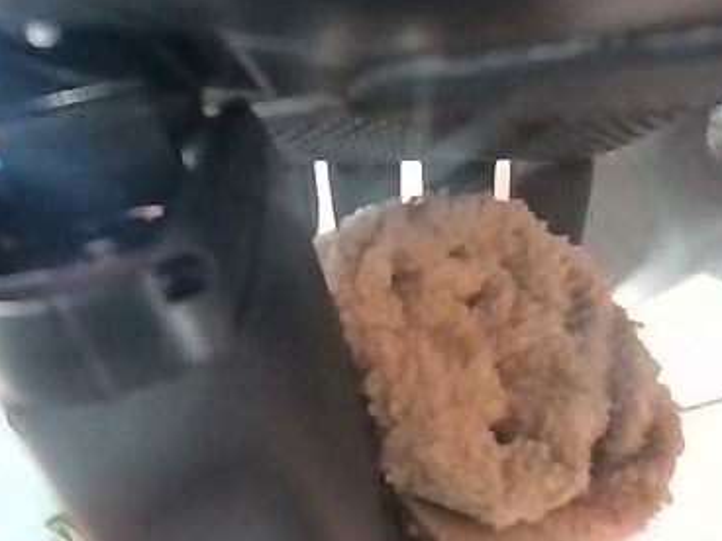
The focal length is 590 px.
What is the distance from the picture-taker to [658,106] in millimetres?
65

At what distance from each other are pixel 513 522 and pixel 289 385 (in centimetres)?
4.3

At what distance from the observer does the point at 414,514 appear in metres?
0.087

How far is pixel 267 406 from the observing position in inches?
2.59

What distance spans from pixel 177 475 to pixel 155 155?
35 mm

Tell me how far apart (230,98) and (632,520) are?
84 mm

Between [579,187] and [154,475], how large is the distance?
8.5 cm

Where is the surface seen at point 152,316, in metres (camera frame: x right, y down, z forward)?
(-0.020, 0.005, 0.059)

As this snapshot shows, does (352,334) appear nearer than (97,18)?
No

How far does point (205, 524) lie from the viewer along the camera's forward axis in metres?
0.068

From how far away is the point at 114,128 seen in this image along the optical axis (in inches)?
2.50

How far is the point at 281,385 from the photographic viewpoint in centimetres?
6.8

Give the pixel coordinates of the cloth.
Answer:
(501, 367)

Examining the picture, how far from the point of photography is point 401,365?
0.284 feet

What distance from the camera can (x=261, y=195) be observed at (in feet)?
0.231

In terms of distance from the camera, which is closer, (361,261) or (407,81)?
(407,81)

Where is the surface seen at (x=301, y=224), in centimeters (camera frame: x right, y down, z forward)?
(-0.7, -0.6, 7.6)
